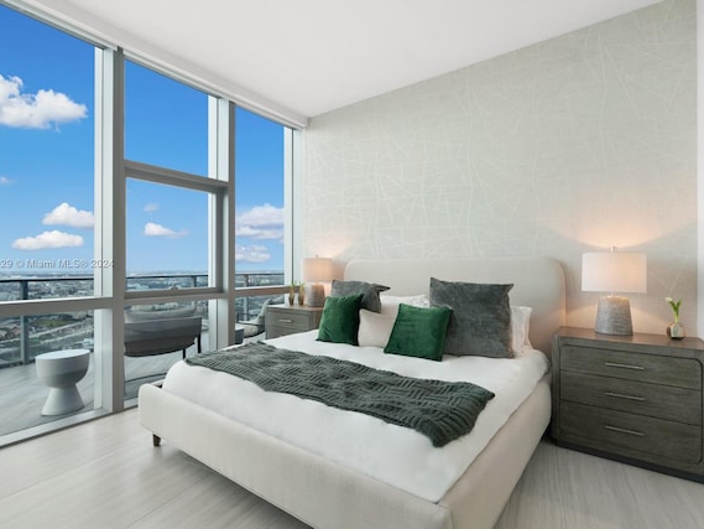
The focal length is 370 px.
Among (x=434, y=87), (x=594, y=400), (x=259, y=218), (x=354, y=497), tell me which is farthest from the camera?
(x=259, y=218)

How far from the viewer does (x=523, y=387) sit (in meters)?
2.05

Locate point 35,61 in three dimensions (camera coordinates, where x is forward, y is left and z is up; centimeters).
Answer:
(254, 217, 139)

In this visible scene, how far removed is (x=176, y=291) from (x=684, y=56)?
422 centimetres

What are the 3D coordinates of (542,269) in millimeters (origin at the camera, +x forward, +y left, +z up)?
(2833, -1449, -37)

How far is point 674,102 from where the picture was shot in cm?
248

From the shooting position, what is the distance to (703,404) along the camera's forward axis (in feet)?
6.42

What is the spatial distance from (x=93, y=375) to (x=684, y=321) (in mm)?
4236

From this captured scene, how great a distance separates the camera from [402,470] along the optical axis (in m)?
1.29

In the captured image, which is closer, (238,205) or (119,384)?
(119,384)

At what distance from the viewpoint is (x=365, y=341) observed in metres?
2.75

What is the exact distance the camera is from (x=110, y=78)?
2.89 m

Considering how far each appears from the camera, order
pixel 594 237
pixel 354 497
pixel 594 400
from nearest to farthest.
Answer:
pixel 354 497
pixel 594 400
pixel 594 237

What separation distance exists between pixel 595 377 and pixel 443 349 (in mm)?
900

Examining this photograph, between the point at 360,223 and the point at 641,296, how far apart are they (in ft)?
8.09

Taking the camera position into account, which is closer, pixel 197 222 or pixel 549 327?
pixel 549 327

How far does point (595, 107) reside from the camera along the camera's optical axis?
8.96 feet

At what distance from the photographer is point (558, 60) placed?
2882 millimetres

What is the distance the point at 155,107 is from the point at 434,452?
3.51 meters

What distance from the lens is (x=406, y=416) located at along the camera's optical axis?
1463 mm

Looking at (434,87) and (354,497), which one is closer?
(354,497)

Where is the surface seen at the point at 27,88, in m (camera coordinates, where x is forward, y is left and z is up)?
(2.51, 2.19, 1.19)

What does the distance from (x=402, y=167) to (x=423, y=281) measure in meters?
1.17
